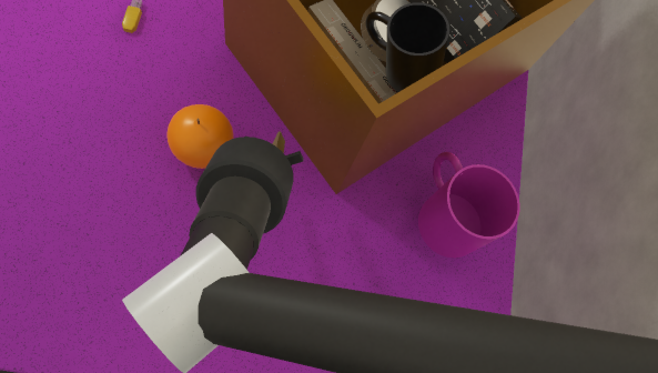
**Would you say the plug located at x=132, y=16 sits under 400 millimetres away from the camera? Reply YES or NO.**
NO.

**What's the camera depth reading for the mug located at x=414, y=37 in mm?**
About 649 millimetres.

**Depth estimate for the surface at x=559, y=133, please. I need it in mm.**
About 1133 millimetres.

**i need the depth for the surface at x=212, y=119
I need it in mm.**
About 610 millimetres.

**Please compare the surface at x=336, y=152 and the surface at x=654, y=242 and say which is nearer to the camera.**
The surface at x=336, y=152.

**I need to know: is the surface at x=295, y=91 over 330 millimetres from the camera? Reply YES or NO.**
YES.

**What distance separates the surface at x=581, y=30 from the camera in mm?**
About 1150 millimetres.

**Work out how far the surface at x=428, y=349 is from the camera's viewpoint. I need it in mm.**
About 266 millimetres.

